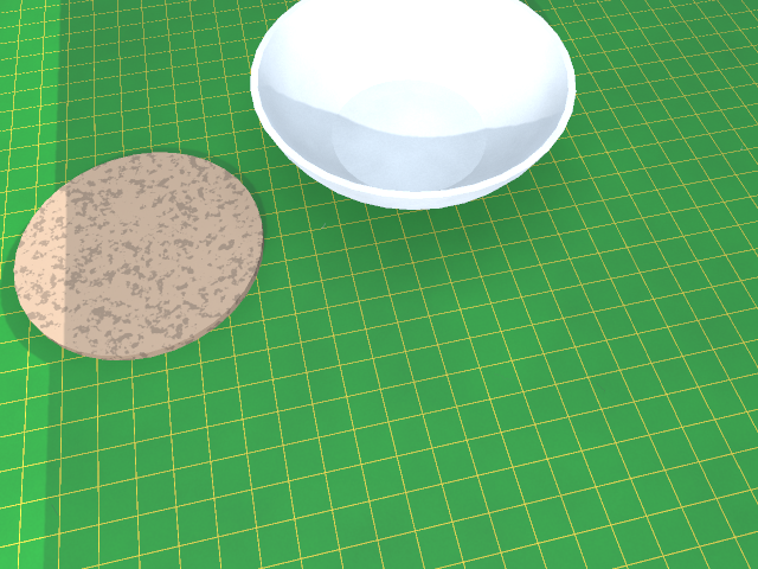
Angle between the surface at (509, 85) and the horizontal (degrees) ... 47
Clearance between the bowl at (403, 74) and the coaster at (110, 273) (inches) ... 1.1
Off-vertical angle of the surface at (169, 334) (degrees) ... 90
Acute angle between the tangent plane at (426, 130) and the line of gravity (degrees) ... 90
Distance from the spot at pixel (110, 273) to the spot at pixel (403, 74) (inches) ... 6.4
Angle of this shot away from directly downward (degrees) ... 31
